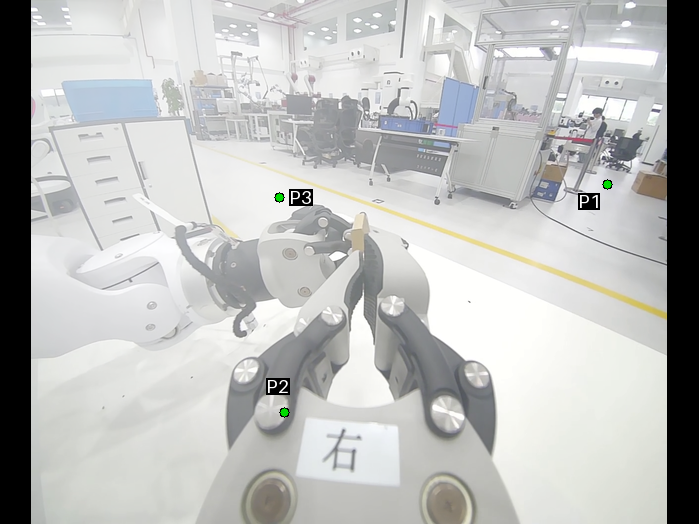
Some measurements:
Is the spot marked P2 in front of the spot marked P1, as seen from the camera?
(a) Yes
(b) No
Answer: a
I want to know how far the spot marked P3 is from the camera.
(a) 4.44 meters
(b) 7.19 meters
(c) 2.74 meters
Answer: c
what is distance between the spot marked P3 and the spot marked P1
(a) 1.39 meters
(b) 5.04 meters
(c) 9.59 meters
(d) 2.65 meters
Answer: b
